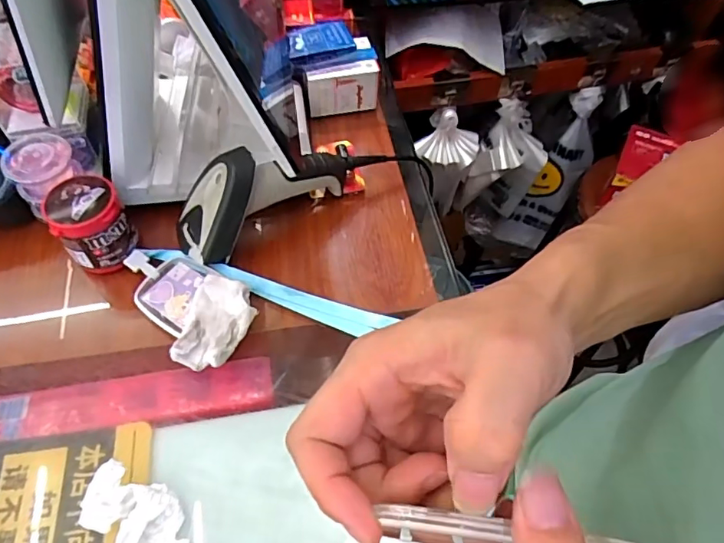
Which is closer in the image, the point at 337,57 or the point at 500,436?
the point at 500,436

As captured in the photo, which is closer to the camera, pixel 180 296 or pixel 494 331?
pixel 494 331

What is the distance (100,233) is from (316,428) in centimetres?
37.6

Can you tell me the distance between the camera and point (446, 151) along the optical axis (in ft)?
3.401

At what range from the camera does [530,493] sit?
172mm

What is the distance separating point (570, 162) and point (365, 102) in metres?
0.677

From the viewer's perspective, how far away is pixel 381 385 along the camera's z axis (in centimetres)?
20.0

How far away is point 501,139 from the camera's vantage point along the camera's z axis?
1097mm

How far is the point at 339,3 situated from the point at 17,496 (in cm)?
67.0

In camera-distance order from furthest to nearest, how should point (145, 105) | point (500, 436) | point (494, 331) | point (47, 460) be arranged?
point (145, 105) > point (47, 460) > point (494, 331) > point (500, 436)

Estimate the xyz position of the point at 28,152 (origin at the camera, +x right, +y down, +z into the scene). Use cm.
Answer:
(-30.8, -11.0, 48.3)

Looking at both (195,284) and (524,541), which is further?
(195,284)

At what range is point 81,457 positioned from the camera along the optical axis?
1.501 ft

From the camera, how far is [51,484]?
17.51 inches

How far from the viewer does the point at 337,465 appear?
191mm

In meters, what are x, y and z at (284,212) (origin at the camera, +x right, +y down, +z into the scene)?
(-0.089, -0.068, 0.598)

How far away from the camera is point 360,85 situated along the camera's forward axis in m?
0.645

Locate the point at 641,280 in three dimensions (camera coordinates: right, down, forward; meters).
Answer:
(0.136, 0.004, 0.258)

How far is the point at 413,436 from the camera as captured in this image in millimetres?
225

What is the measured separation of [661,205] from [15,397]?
559 mm

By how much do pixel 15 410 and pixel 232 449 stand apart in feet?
0.732

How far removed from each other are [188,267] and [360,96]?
30.9 centimetres

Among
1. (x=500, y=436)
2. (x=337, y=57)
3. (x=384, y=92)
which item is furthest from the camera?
(x=384, y=92)
